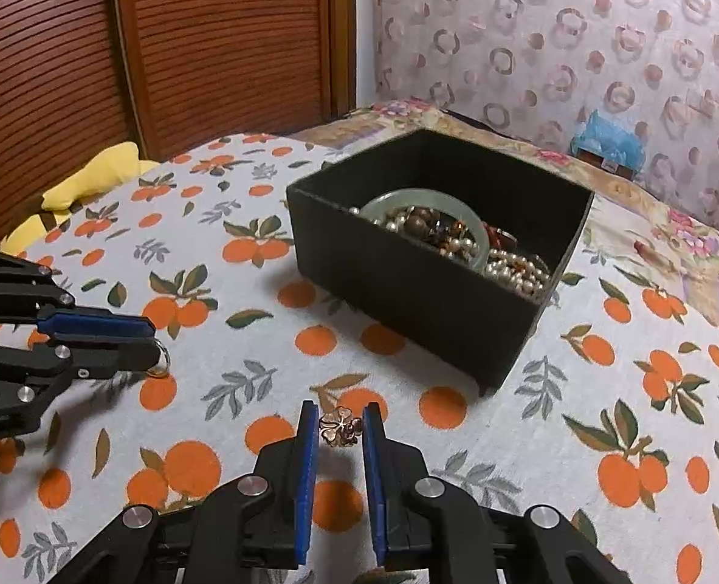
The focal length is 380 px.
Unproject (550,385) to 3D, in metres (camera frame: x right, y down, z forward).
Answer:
(0.092, 0.043, 0.159)

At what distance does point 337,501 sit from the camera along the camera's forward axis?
12.3 cm

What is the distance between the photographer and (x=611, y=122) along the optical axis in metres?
1.426

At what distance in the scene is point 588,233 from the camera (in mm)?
787

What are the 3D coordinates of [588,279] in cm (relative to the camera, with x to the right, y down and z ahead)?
(15.2, -1.1, 21.6)

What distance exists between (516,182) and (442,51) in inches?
78.81

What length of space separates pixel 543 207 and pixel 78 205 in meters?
0.672

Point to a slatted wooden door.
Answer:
[39, 34]

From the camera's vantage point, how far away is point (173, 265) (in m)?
0.225

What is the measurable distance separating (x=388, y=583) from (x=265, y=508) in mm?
67

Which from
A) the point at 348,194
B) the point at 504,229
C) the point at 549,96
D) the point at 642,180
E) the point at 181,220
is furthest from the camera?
the point at 549,96

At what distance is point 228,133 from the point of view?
0.970 metres

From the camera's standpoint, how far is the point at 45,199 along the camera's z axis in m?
0.447

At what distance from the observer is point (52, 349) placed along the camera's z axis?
11.3cm

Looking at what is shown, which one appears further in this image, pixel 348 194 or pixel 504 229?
pixel 504 229

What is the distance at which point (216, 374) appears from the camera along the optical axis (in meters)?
0.164

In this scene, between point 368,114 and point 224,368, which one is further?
point 368,114

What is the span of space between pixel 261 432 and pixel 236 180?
0.242 metres
